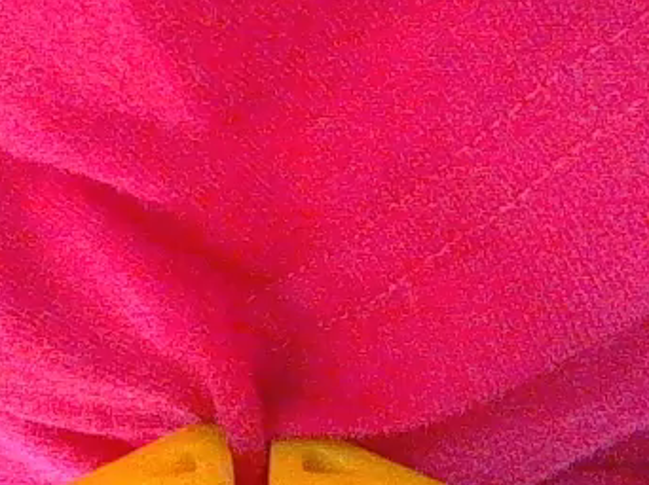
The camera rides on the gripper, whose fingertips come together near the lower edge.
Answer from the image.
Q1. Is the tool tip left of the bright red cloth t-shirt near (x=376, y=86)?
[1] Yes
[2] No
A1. 1

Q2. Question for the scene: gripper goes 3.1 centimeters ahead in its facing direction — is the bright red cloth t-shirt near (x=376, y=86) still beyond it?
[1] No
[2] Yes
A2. 1

